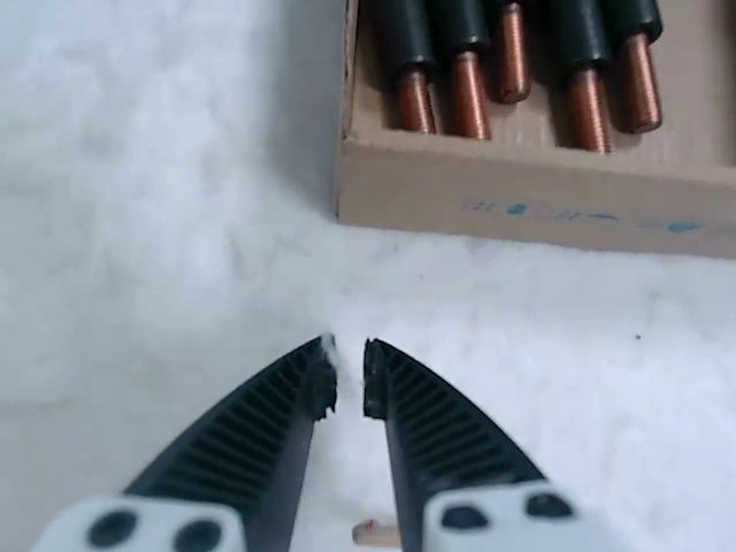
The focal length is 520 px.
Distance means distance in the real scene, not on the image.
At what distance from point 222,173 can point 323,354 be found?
0.078 meters

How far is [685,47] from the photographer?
0.211m

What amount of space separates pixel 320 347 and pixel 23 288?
97 mm

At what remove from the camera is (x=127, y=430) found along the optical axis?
0.502 feet

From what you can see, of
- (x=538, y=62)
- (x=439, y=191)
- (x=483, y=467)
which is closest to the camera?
(x=483, y=467)

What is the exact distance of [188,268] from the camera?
0.540 ft

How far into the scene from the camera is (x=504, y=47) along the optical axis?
0.186 m

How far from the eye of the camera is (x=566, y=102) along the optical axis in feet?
0.644

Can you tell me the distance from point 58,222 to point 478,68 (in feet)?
0.486

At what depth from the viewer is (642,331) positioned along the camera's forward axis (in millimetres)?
181

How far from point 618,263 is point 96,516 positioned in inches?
6.82

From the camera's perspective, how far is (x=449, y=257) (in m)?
0.178

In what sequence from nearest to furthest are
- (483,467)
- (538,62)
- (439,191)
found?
(483,467), (439,191), (538,62)

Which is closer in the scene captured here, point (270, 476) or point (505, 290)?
point (270, 476)

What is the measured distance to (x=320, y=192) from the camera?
17.6 centimetres

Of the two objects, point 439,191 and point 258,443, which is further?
point 439,191

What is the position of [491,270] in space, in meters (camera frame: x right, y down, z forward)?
(0.040, -0.002, 0.179)

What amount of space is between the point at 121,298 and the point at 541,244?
0.460 feet

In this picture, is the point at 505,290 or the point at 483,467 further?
the point at 505,290

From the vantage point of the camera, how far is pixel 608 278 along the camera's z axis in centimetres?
18.4

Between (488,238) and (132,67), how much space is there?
13.5 cm

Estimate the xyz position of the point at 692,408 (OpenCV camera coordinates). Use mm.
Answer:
(108, 45, 178)

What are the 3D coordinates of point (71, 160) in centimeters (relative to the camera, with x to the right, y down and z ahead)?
(-9.9, -3.7, 16.8)
